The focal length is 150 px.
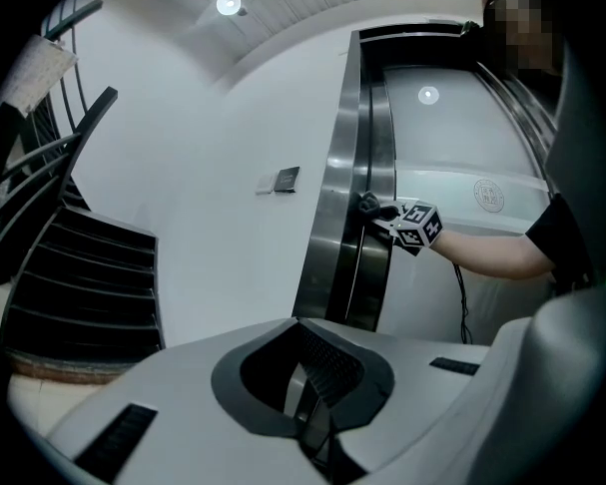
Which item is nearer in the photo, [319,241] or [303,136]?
[319,241]

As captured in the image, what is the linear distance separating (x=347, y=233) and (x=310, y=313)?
7.65 inches

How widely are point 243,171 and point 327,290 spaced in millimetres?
655

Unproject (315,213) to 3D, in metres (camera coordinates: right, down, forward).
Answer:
(0.031, -0.070, 0.351)

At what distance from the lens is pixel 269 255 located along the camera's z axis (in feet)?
1.423

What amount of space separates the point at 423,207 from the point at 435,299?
284 mm

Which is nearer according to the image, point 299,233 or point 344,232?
point 344,232

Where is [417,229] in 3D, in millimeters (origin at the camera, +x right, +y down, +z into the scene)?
(227, -25, 256)

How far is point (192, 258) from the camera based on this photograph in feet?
2.360

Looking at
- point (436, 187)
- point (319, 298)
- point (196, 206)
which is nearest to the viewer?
point (319, 298)

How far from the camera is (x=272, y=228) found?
0.456 metres

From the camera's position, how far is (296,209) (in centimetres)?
42.7

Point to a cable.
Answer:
(463, 306)

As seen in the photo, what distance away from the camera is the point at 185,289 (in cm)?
70.4

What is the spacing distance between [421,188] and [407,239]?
27.8cm

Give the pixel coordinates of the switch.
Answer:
[282,179]

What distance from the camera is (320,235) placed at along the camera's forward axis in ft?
1.083

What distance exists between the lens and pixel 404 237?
0.302 meters

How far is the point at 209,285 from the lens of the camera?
1.878 feet
